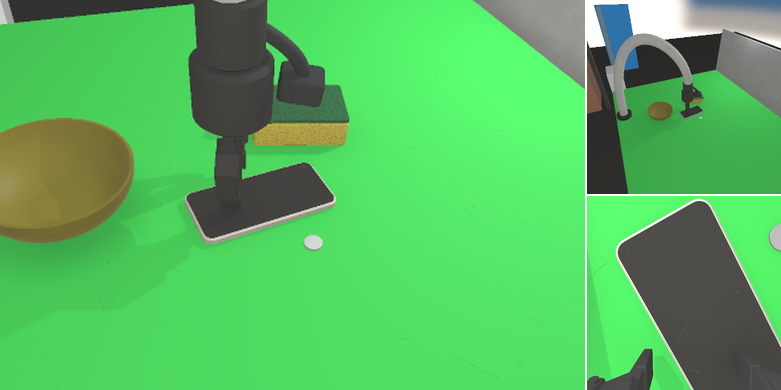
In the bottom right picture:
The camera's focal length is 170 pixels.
**Question:** What's the length of the vector from the spot at <687, 347> to the phone at <700, 297>?
Options: 8 mm | 17 mm | 35 mm
**Answer:** 35 mm

**Question:** For this image, determine the depth of the phone at <700, 297>.
Options: 114 mm | 174 mm
**Answer:** 114 mm

**Question:** Say the depth of the spot at <760, 271>.
Options: 121 mm | 61 mm
**Answer:** 121 mm

**Question:** How far does the camera sit from the spot at <588, 344>?
Options: 234 mm | 124 mm | 65 mm | 444 mm
**Answer:** 124 mm

